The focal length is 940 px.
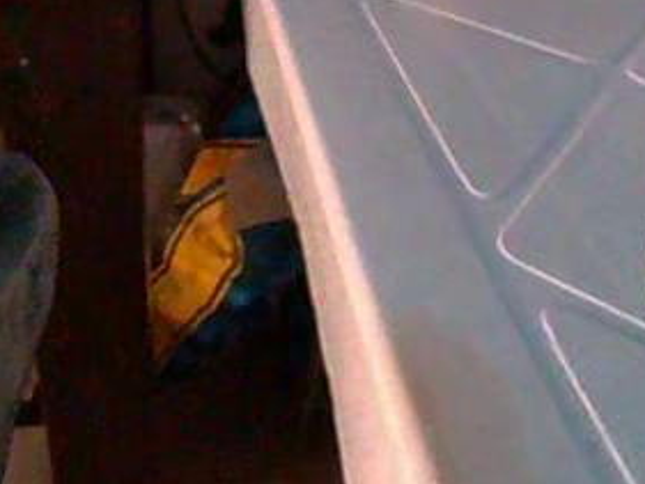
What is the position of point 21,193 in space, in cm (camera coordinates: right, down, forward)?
(-3.0, -0.5, 9.4)

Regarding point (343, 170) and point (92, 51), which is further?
point (92, 51)

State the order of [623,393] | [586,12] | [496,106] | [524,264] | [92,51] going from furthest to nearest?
[92,51] > [586,12] > [496,106] > [524,264] > [623,393]

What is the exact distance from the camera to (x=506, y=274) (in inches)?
7.44

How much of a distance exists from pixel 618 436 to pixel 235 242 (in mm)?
640

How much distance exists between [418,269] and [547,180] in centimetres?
5.0

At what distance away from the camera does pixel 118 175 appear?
0.426 meters

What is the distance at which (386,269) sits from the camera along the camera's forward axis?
7.47 inches

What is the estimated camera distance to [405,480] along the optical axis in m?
0.152

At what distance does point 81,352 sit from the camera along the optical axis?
0.491 meters

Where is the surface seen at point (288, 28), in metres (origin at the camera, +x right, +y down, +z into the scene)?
(-0.011, -0.068, 0.293)

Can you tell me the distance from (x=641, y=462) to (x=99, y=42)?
294 mm

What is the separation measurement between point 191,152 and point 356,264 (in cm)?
67.2

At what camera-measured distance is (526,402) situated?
0.522ft

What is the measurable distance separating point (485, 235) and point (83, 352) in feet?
1.104

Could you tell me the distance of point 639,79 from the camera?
27.4 cm

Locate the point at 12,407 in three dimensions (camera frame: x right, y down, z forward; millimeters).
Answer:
(-30, 16, 91)

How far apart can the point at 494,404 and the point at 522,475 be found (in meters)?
0.015

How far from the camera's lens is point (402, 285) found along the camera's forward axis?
185 millimetres

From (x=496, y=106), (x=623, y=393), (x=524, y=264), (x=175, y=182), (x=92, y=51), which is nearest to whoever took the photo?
(x=623, y=393)

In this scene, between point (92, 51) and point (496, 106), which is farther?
point (92, 51)

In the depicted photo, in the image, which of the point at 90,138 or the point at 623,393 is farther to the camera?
the point at 90,138

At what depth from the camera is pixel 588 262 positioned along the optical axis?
0.637 feet
